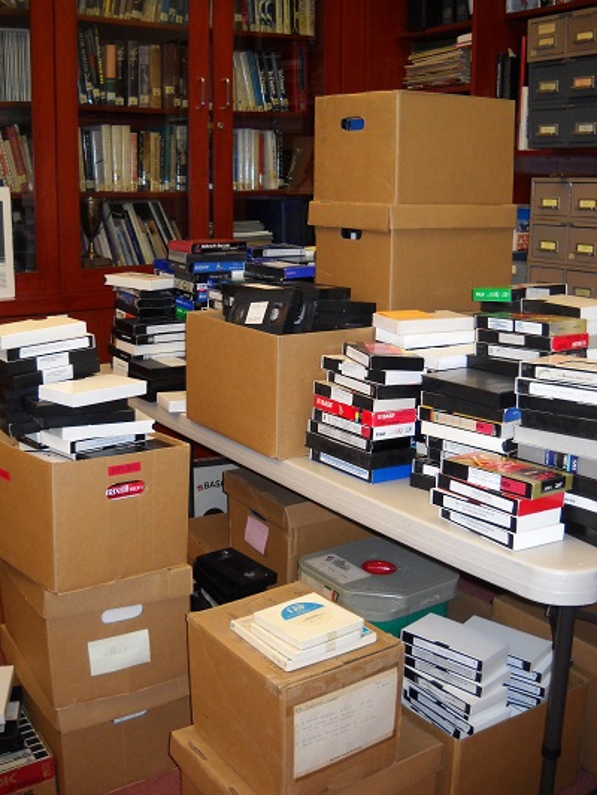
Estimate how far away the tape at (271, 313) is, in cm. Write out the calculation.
Endpoints: (230, 307), (304, 312)
Real size: about 16.8 cm
Size in the image = sqrt((304 - 230)^2 + (312 - 307)^2) = 74 px
Focal length: about 870 px
Distance from the camera = focal length * real size / size in the image = 870 * 16.8 / 74 = 197.5 cm
